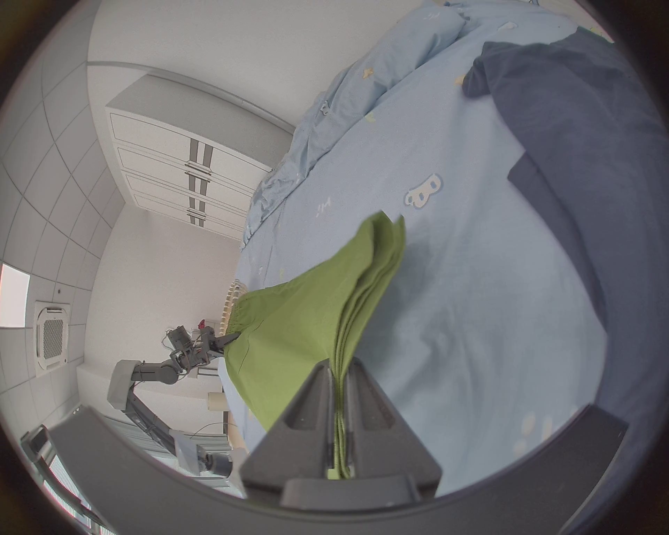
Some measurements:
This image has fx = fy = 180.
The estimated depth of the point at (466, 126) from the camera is 14.5 cm.
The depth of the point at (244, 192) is 144.9 cm.
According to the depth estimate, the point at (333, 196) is 35.0 cm from the camera.
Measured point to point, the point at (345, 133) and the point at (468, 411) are 55.1 cm apart.
